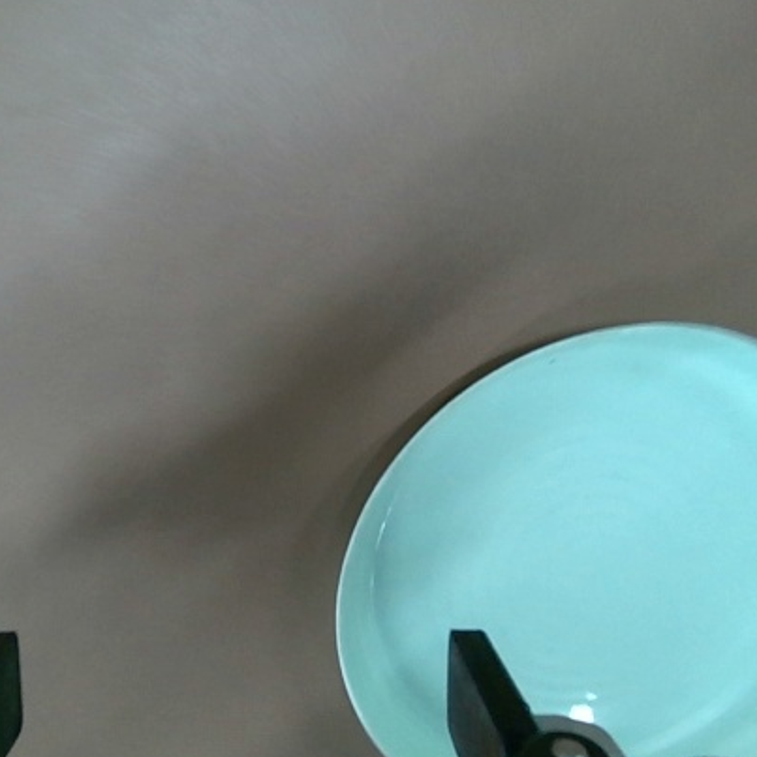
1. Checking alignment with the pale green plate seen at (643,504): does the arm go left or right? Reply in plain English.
Right, judging by the image.
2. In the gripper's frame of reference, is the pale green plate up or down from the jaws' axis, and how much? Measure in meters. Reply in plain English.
You need 0.009m up.
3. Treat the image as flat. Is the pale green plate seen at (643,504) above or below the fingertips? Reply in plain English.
The pale green plate seen at (643,504) appears above the fingertips in the image.
